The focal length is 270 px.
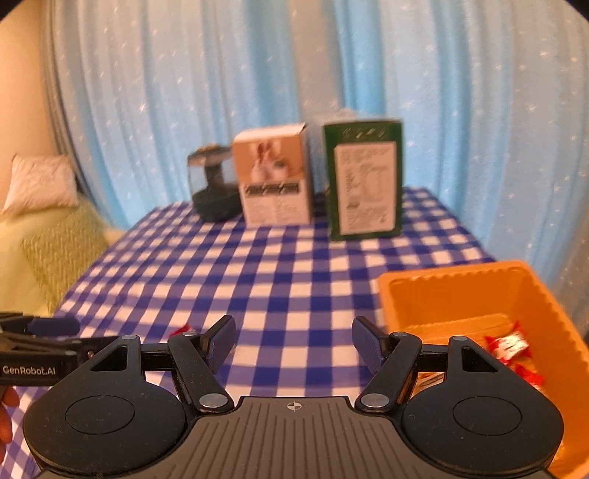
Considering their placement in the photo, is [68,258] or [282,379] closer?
[282,379]

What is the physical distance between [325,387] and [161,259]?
39.0 cm

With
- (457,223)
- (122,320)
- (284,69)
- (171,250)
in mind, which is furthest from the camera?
(284,69)

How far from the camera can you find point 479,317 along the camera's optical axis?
0.923 ft

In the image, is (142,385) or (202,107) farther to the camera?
(202,107)

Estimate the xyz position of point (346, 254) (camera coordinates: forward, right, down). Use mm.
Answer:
(428, 83, -1)

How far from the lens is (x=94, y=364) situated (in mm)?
62

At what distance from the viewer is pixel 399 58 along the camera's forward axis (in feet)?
1.619

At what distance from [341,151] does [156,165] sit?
0.833 metres

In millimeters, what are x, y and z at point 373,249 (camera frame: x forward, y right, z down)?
(433, 130, -8)

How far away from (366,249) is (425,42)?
1.698ft

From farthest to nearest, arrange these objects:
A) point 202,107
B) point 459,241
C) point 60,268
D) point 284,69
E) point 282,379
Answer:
point 60,268 > point 202,107 > point 284,69 > point 459,241 > point 282,379

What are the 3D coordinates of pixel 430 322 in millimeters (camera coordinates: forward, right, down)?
(291, 162, 80)

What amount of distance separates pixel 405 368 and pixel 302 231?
45.0 cm

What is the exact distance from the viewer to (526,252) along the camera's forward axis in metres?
0.617

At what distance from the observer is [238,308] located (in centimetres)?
35.9

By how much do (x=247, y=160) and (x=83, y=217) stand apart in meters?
1.029

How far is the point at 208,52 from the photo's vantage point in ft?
2.078

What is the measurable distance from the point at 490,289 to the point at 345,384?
20.7cm

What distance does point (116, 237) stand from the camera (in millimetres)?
1114

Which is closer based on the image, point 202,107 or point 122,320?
point 122,320

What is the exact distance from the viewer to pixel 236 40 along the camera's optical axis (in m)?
0.589

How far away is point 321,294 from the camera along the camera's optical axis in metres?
0.364
